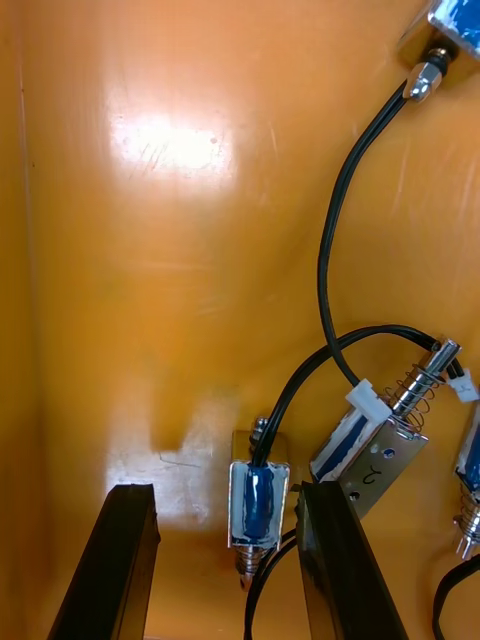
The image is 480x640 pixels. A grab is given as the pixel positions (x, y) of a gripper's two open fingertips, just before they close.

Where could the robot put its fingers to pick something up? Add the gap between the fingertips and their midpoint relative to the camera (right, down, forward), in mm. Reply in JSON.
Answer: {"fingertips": [[284, 305], [380, 309]], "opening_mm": 23, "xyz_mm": [24, -1, 94]}

